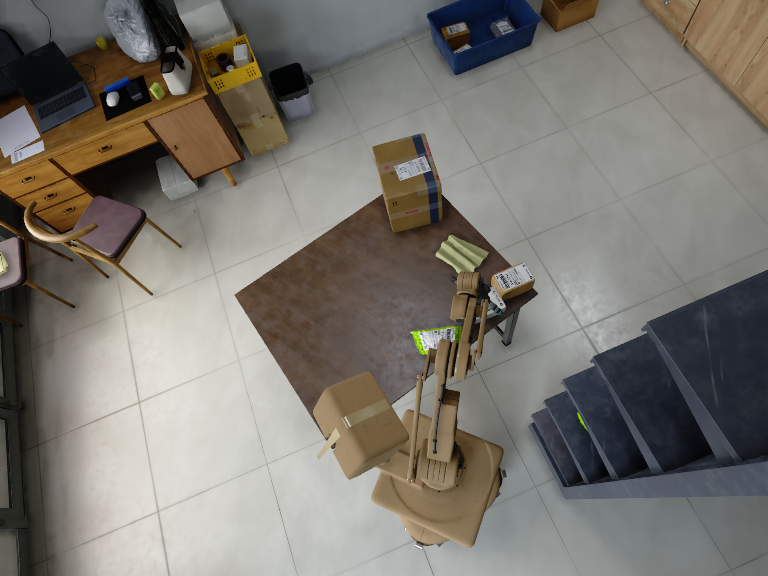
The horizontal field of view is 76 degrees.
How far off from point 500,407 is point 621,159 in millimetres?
1700

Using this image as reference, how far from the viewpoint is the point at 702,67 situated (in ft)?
10.431

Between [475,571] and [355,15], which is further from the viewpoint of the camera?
[355,15]

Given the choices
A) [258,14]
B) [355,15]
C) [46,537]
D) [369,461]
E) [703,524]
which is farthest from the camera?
[355,15]

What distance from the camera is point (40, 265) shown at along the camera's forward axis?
3.235 meters

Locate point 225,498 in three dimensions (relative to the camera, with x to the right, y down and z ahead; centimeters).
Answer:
(-80.6, 107.1, 249.9)

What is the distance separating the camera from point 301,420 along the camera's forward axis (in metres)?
2.607

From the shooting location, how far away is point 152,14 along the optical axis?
2.649 metres

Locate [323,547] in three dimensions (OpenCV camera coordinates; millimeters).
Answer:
(-290, 1242, 2351)

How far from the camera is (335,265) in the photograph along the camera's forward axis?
2.131 metres

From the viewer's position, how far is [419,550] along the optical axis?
2294 mm

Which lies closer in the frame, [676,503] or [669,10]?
[676,503]

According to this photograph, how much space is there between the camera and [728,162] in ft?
9.464

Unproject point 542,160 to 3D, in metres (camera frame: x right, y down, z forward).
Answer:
(0.986, -0.793, 3.056)

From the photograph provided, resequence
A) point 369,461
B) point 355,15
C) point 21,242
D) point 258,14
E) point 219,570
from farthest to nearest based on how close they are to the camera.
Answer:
point 355,15
point 258,14
point 21,242
point 219,570
point 369,461

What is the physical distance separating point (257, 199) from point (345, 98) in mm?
975

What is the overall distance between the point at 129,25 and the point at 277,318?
74.11 inches

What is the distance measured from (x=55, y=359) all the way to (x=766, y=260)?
13.341ft

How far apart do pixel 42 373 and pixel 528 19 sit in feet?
12.636

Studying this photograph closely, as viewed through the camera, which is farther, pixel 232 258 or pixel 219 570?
pixel 232 258

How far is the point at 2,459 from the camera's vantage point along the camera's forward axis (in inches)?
102.75

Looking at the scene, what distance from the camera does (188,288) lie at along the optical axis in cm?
301.9

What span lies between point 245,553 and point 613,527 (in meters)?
1.733
